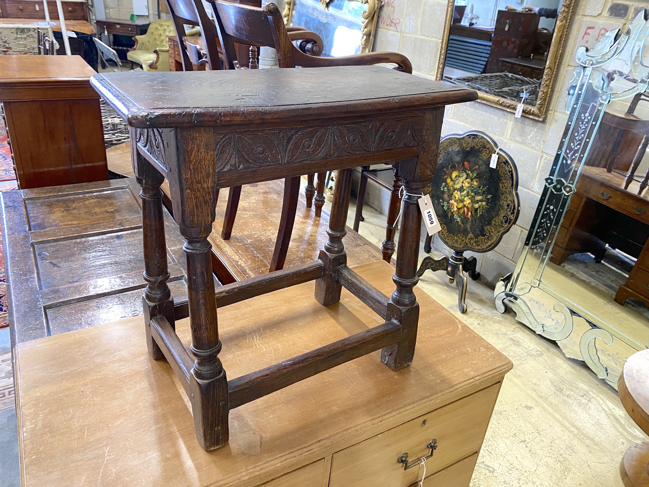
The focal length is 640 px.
<question>i need the depth for the paper auction tag seen at (429, 215)
Use centimetres. No need to be exact. Number only.</question>
<answer>89</answer>
<question>How far off is the paper auction tag seen at (429, 215) from the stool top plank seen at (267, 95)? Use centimetres. No need to be exact. Number only.</question>
<answer>29</answer>
<question>Is the spot at pixel (318, 311) farther from the camera than the stool top plank seen at (267, 95), or is it the other way around?</question>
<answer>spot at pixel (318, 311)</answer>
